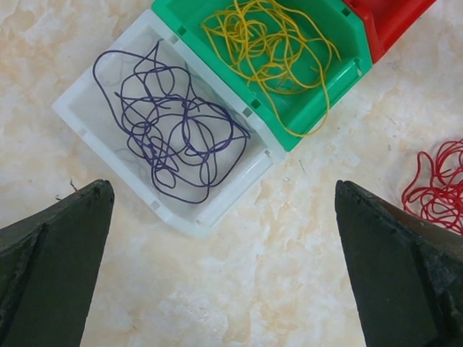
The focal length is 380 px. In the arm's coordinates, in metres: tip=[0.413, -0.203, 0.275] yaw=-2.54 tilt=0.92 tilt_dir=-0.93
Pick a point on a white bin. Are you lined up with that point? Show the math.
White bin: at (81, 106)
Where the gripper would land, going straight down: (233, 173)
Error right in the image ≈ -0.140 m
Error up in the image ≈ 0.062 m
Image right, in the arm's axes = (cos(yaw), sin(yaw)) = (cos(-2.54), sin(-2.54)) = (-0.824, -0.566)
Image up, in the arm's axes = (-sin(yaw), cos(yaw)) = (0.566, -0.824)
Move = error right × image right + error up × image up = -0.140 × (-0.824, -0.566) + 0.062 × (0.566, -0.824) = (0.150, 0.028) m
Target = tip + move = (0.413, -0.203) + (0.150, 0.028) = (0.563, -0.175) m
Length of the move = √(0.150² + 0.028²) = 0.153 m
Lined up (within 0.02 m)? 0.153 ≥ 0.02, so no
